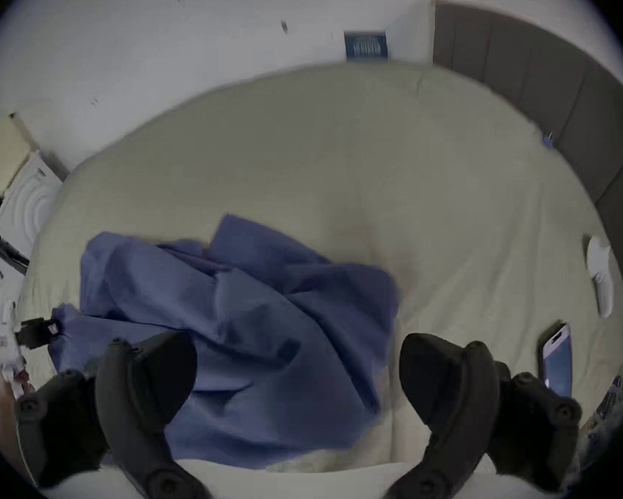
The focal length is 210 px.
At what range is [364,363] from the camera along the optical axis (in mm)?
144

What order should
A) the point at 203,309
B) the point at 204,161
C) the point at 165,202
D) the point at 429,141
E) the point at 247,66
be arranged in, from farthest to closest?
1. the point at 247,66
2. the point at 204,161
3. the point at 165,202
4. the point at 429,141
5. the point at 203,309

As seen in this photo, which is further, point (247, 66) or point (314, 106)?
point (247, 66)

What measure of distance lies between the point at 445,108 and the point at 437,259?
1.050ft

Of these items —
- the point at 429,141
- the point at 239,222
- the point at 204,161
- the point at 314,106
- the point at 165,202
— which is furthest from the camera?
the point at 314,106

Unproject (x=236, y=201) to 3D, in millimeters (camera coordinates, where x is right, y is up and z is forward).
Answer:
(-97, 61, 255)

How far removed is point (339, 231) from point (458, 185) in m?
0.167

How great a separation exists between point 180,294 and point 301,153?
24.2 centimetres

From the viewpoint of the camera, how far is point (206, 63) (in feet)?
1.750

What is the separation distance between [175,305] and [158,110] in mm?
991

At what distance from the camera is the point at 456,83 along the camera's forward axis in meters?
0.330

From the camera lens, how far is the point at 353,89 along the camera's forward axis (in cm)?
36.5

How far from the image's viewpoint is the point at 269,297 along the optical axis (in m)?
0.188

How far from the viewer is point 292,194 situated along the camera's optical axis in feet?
0.805

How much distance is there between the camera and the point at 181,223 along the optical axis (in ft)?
0.834

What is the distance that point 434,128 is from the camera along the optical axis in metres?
0.265

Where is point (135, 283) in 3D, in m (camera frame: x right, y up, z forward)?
(-0.226, -0.048, 0.205)

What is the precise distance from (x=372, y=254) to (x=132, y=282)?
11.70 inches

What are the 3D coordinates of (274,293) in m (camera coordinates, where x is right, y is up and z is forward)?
(-0.033, -0.040, 0.188)

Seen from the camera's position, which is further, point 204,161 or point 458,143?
point 204,161

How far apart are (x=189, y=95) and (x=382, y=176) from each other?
2.982 feet

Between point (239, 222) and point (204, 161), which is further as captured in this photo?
point (204, 161)

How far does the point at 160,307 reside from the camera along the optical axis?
0.675 ft
